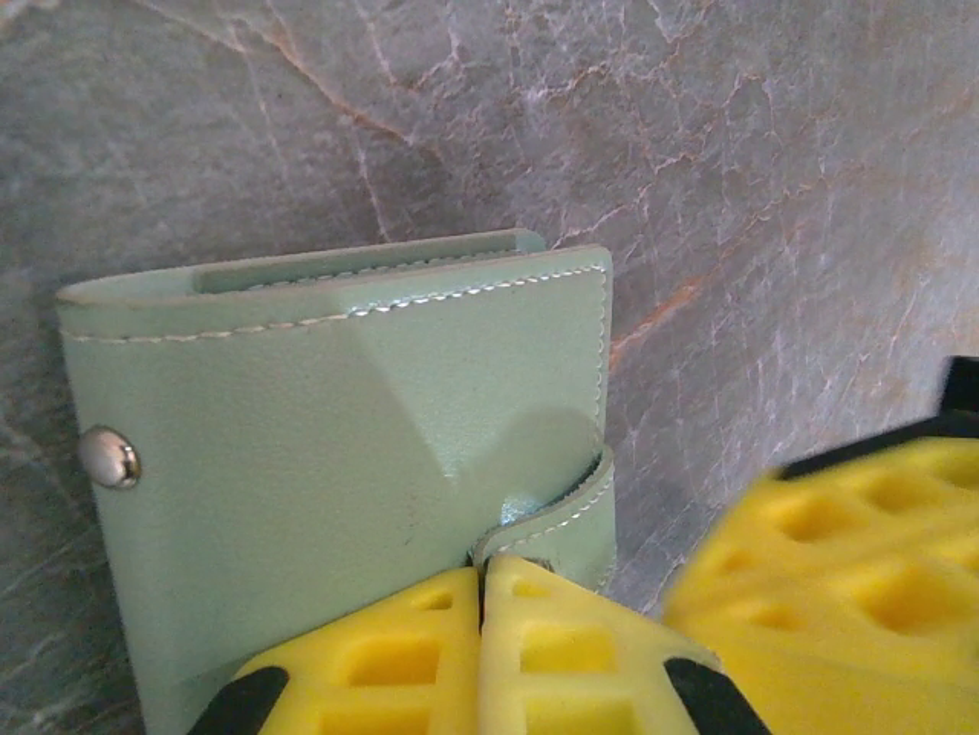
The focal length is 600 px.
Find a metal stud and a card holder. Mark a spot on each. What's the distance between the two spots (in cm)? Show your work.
Metal stud: pixel (110, 460), depth ≈ 5.8 cm
Card holder: pixel (355, 421), depth ≈ 7.0 cm
Gap in the image plane ≈ 2.2 cm
Depth gap = 7.0 − 5.8 = 1.2 cm
Straight-line distance = √(gap in the image plane² + depth gap²) = √(2.2² + 1.2²) = 2.5 cm
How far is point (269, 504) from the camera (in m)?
0.07
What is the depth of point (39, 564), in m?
0.07
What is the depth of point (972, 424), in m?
0.10
